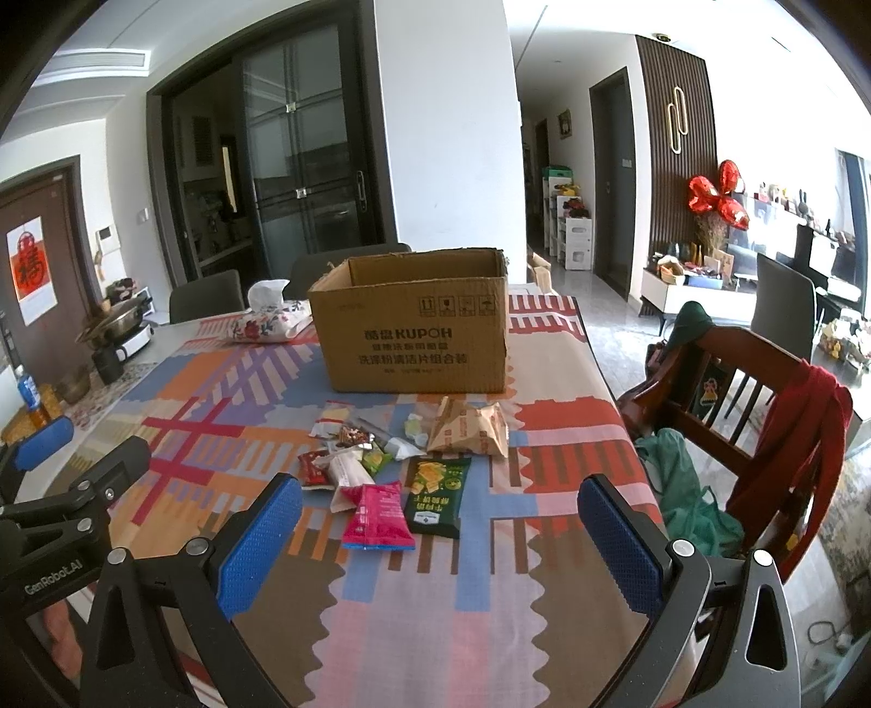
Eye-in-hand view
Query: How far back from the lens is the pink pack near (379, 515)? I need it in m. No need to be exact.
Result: 0.24 m
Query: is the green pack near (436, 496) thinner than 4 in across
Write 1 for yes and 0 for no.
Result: 1
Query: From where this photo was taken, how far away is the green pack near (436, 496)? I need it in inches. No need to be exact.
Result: 11 in
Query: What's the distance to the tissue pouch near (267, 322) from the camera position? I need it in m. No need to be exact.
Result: 0.59 m
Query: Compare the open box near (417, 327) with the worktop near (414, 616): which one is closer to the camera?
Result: the worktop
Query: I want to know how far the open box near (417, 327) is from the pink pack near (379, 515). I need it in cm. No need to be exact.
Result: 21 cm
